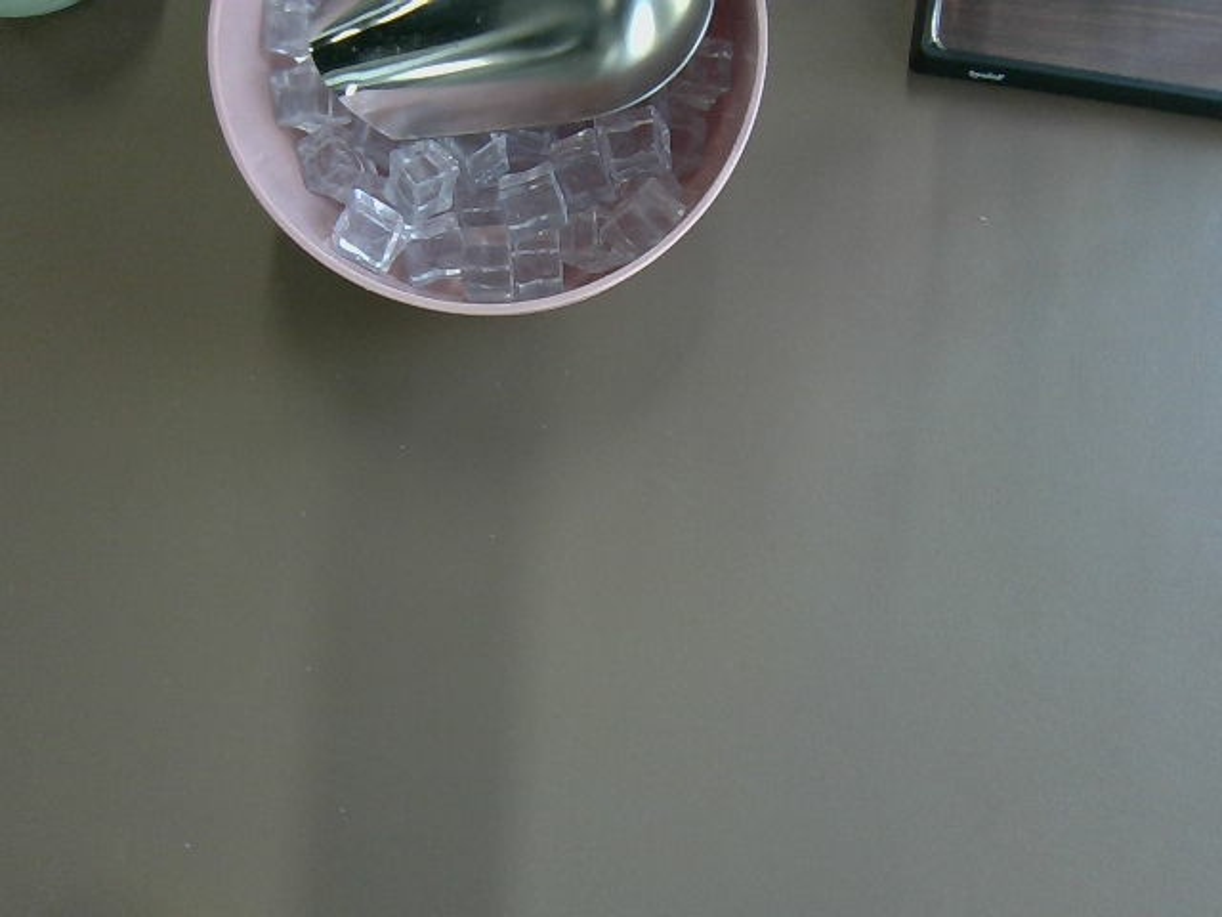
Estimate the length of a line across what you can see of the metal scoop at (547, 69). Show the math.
True size ~ 13.2 cm
Edge pixels: (317, 69), (680, 69)
Size in pixels = 680 - 317 = 363 px
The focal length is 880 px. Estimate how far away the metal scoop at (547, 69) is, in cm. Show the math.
Distance = focal length * true size / size in pixels = 880 * 13.2 / 363 = 32.0 cm
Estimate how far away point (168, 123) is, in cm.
40.7
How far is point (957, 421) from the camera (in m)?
0.397
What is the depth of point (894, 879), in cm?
38.8
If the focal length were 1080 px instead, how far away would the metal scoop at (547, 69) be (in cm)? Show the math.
Distance = focal length * true size / size in pixels = 1080 * 13.2 / 363 = 39.3 cm
